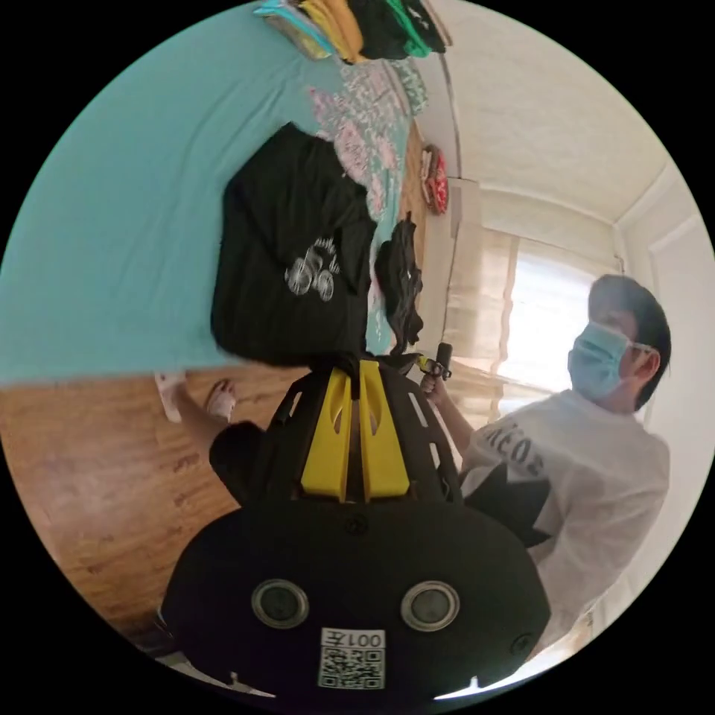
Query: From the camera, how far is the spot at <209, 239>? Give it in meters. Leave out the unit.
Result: 0.200
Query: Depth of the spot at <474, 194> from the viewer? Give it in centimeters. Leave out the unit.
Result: 154.0
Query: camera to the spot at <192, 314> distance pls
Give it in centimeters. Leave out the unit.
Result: 20.5
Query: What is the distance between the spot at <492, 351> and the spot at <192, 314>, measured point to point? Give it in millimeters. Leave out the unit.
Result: 2073
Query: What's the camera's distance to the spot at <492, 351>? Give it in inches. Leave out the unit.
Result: 67.5
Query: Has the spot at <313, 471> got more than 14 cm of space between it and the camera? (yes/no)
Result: no
